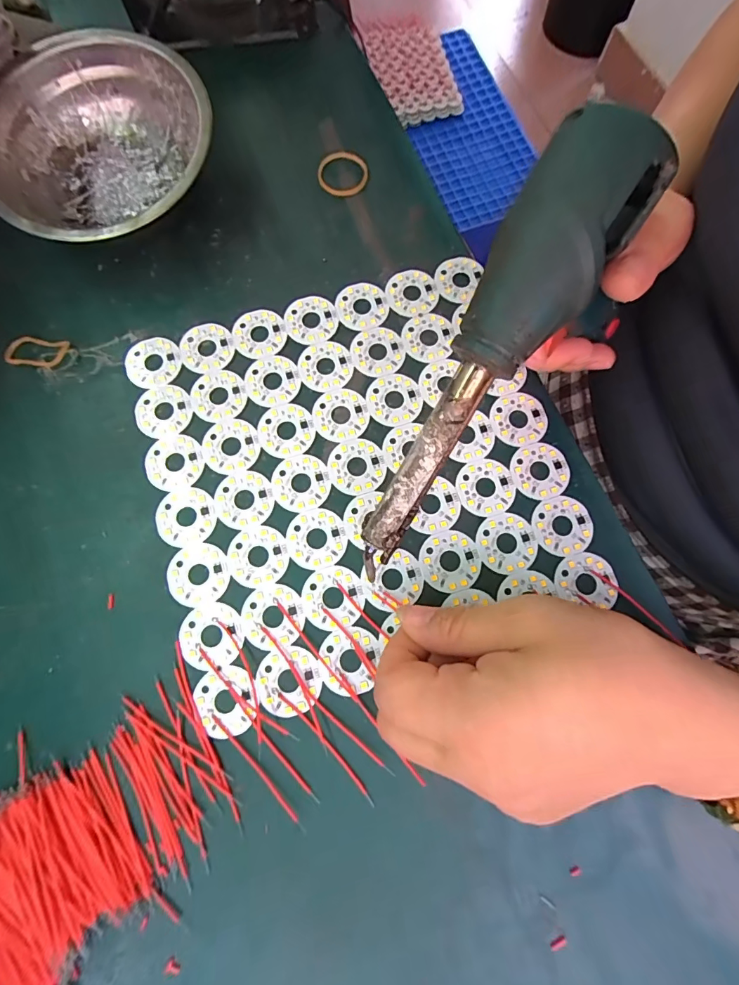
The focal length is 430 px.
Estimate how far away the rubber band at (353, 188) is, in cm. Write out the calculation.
Endpoints: (316, 175), (369, 175)
Physical size ≈ 3.3 cm
Apparent size = 369 - 316 = 53 px
Distance = focal length * physical size / apparent size = 430 * 3.3 / 53 = 26.8 cm
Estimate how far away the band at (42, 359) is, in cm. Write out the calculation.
Endpoints: (6, 348), (70, 355)
Physical size ≈ 3.6 cm
Apparent size = sqrt((70 - 6)^2 + (355 - 348)^2) = 64 px
Distance = focal length * physical size / apparent size = 430 * 3.6 / 64 = 24.2 cm
